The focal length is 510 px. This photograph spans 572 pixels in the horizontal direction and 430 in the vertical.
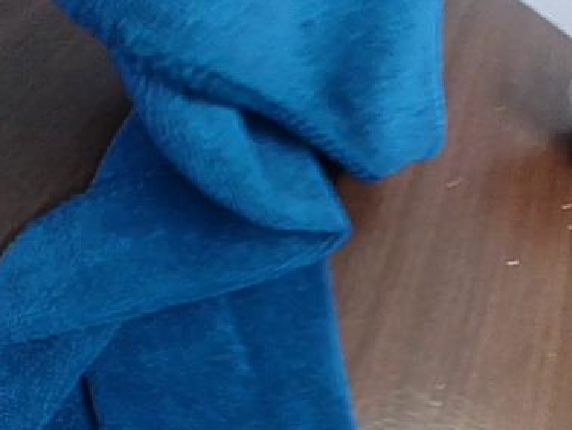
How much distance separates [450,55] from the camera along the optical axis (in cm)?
27.3

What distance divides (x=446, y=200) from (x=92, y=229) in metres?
0.140

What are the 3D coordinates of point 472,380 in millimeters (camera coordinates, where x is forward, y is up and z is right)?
(165, -57, 65)

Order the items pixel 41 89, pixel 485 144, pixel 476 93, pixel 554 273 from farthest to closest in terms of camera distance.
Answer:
pixel 476 93 → pixel 485 144 → pixel 554 273 → pixel 41 89

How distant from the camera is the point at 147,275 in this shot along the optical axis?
135mm

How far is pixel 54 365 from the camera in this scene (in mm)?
117

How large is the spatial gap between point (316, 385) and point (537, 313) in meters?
0.109

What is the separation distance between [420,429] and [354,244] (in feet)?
0.223

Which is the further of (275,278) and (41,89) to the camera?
(41,89)

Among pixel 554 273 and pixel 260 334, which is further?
pixel 554 273

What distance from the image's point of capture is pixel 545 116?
0.898 ft

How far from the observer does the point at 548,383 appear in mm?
174

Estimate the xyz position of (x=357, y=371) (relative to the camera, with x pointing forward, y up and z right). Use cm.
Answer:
(15.5, -4.9, 2.2)

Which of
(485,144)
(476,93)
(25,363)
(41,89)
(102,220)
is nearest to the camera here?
(25,363)

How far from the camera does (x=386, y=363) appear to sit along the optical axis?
159 millimetres

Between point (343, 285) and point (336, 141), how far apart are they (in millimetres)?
48

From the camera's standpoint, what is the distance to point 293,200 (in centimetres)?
15.2

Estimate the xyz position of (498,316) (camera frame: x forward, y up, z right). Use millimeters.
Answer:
(183, -38, 82)

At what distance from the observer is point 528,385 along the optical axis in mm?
171

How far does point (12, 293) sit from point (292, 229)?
0.081m

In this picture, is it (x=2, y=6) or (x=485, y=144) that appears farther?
(x=485, y=144)

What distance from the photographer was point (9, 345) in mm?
114

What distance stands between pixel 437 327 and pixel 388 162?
60mm
